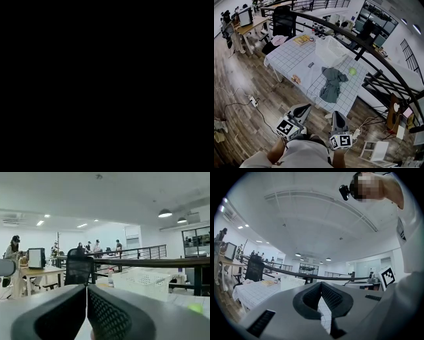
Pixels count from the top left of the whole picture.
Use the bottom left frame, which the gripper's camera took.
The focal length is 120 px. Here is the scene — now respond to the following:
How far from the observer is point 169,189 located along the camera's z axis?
4.01 m

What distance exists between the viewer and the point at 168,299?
84.6cm

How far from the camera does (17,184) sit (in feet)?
6.60

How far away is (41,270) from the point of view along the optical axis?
228.7 centimetres

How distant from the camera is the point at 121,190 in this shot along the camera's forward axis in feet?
13.70

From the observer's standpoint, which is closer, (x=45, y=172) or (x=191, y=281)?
(x=45, y=172)

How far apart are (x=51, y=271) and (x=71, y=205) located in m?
2.01

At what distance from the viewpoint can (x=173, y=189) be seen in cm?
398.0

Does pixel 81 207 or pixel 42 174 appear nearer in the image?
pixel 42 174

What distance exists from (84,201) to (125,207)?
1.97 meters

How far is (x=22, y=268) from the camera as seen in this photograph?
2.30 meters

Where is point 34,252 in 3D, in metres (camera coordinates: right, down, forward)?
(-1.509, -0.023, 2.267)

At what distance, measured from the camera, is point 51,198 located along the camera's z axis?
8.714 ft

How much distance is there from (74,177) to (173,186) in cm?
379.1

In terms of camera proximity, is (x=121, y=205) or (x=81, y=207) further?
(x=121, y=205)

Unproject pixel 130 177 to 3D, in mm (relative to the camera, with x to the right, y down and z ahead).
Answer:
(933, -2593, 3332)

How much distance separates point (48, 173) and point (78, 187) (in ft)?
3.25
